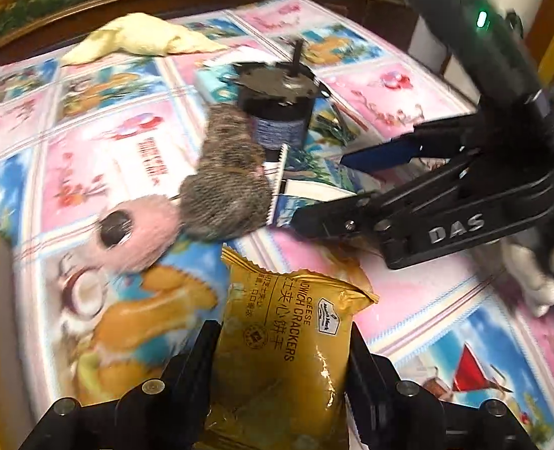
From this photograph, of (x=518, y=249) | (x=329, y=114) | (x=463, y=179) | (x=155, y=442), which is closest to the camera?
(x=155, y=442)

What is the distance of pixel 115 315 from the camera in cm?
14.7

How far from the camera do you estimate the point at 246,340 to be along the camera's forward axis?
98 mm

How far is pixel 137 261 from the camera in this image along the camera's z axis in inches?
6.03

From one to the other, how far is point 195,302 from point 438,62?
1.693 metres

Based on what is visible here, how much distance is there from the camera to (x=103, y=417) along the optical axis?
6.3cm

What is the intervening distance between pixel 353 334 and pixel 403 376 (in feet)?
0.224

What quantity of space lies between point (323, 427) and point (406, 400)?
0.030 metres

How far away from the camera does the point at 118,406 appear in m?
0.062

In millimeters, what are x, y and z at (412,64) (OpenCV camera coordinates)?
(185, -229, 361)

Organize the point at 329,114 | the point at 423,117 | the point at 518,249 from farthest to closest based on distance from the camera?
1. the point at 423,117
2. the point at 329,114
3. the point at 518,249

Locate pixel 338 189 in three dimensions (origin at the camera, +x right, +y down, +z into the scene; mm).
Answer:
(38, -22, 188)

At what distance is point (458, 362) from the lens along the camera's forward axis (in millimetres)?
150

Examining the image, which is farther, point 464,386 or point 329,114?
point 329,114

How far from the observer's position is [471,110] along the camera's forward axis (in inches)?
12.23

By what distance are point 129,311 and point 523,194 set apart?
190 millimetres

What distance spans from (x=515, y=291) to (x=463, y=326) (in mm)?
71

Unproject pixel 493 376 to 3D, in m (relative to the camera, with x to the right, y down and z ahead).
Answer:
(0.139, 0.092, 0.144)

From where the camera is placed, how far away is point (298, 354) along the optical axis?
0.312 ft

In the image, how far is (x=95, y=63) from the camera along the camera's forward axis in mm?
342

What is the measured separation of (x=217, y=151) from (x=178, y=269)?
71 millimetres

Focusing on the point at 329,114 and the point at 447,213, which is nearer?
the point at 447,213

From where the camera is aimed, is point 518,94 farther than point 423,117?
No
